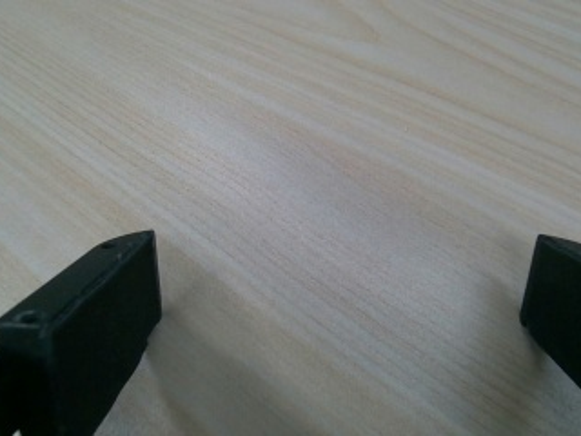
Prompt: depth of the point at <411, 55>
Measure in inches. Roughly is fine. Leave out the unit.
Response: 6

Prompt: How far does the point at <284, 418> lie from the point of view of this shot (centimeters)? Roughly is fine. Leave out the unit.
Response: 9

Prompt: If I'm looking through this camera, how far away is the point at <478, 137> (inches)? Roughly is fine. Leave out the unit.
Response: 5

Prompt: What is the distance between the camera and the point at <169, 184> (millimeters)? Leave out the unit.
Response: 119

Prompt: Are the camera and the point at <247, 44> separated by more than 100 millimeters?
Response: Yes

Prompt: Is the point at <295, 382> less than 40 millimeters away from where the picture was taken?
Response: No

